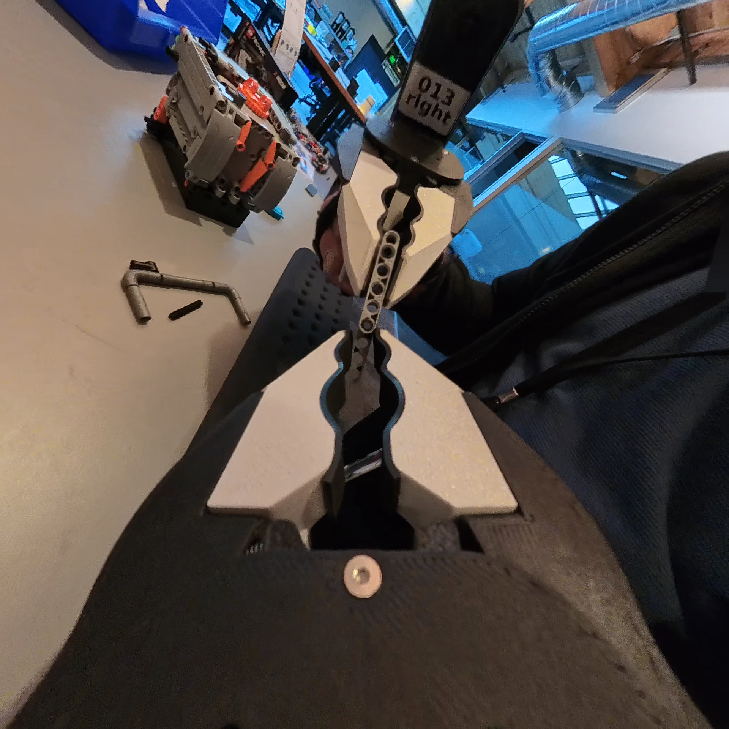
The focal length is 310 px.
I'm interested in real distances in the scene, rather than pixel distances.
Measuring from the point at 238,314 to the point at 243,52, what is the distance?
5.975 feet

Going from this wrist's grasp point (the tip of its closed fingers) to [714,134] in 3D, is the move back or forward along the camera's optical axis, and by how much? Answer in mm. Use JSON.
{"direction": "forward", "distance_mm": 1847}

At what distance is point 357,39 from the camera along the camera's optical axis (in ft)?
15.992

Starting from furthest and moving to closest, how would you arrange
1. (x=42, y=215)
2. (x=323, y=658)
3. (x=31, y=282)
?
1. (x=42, y=215)
2. (x=31, y=282)
3. (x=323, y=658)

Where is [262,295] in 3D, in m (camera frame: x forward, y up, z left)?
(0.307, 0.069, 0.102)

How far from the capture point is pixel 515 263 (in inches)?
148.31

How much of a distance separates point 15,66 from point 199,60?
0.128m

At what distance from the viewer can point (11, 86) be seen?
213 mm

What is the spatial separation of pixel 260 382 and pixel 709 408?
0.946 ft

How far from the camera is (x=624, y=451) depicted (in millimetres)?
204

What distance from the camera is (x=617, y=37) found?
112.10 inches

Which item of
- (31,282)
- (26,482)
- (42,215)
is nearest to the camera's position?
(26,482)

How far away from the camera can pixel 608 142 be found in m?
2.725

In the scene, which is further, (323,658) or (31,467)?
(31,467)

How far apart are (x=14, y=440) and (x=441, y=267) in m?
0.332

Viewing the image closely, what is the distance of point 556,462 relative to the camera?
0.738 feet

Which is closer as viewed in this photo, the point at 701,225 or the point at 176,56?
the point at 701,225

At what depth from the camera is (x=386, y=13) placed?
15.770 feet

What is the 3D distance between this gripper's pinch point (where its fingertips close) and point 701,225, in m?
0.273

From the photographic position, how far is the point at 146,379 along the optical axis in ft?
0.595

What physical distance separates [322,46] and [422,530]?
3.394 m

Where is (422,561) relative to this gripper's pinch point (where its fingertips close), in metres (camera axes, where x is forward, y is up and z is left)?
(-0.101, -0.048, -0.010)

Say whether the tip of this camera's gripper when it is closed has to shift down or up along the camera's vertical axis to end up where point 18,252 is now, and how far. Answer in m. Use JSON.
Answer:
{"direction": "up", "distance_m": 0.045}

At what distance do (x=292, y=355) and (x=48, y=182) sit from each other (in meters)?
0.192

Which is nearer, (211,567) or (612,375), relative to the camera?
(211,567)

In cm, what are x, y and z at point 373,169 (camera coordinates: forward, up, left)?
(17.6, 11.2, -0.5)

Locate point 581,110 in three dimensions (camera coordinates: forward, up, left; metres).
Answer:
(3.372, 2.803, -2.388)
